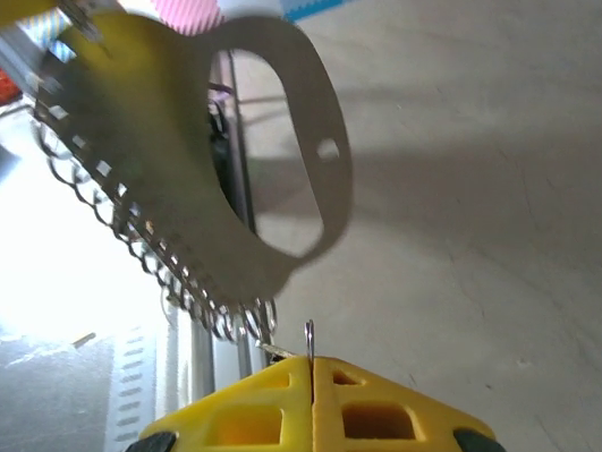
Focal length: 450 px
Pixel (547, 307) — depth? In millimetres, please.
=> That's 301 millimetres.
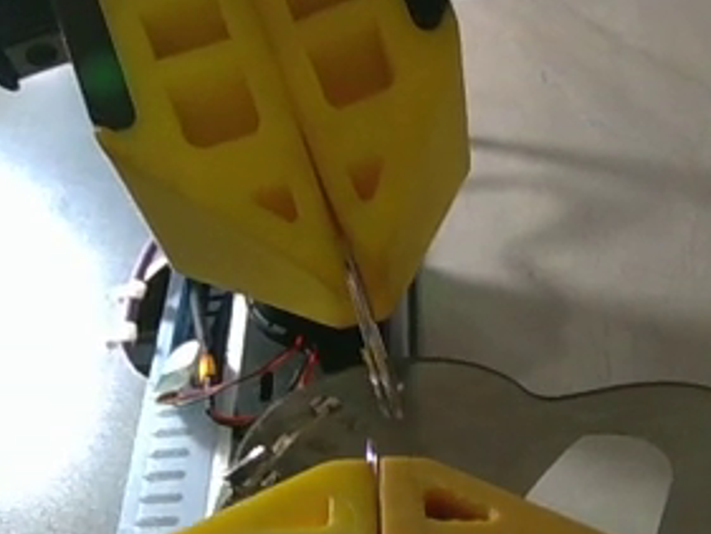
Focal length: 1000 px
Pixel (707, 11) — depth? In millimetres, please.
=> That's 609 millimetres.
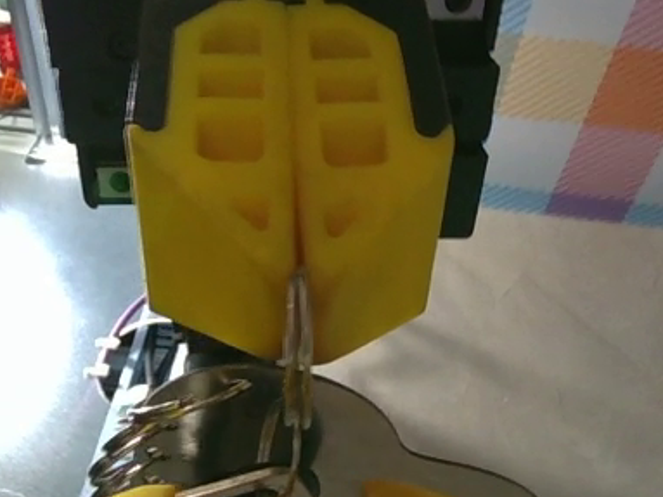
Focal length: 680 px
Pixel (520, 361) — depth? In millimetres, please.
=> That's 585 millimetres.
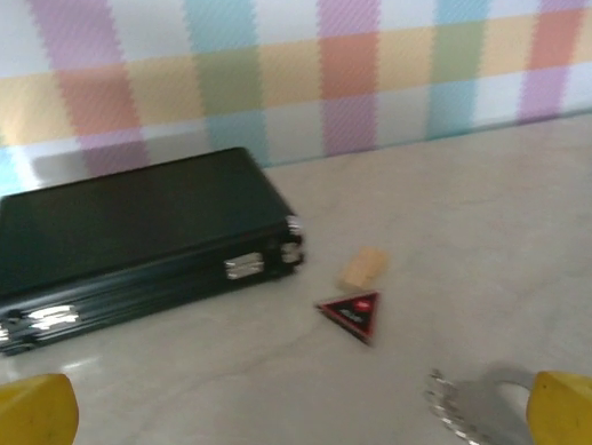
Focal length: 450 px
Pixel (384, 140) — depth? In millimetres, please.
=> That's 735 millimetres.
